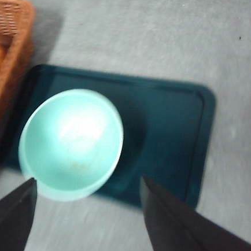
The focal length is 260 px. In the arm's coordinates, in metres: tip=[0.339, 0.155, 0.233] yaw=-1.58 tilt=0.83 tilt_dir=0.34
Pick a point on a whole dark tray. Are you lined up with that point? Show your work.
Whole dark tray: at (164, 142)
Spot straight below the gripper: (147, 213)
Error right in the picture: about 0.027 m
Error up in the picture: about 0.081 m
Picture right, in the arm's axes = (cos(yaw), sin(yaw)) = (cos(-1.58), sin(-1.58)) = (-0.009, -1.000)
Picture up, in the arm's axes = (-sin(yaw), cos(yaw)) = (1.000, -0.009)
Move = error right * picture right + error up * picture up = 0.027 * (-0.009, -1.000) + 0.081 * (1.000, -0.009) = (0.081, -0.028) m
Target = tip + move = (0.339, 0.155) + (0.081, -0.028) = (0.420, 0.127) m
Distance to move = sqrt(0.081^2 + (-0.028)^2) = 0.086 m
Lined up (within 0.02 m)? 0.086 >= 0.02, so no
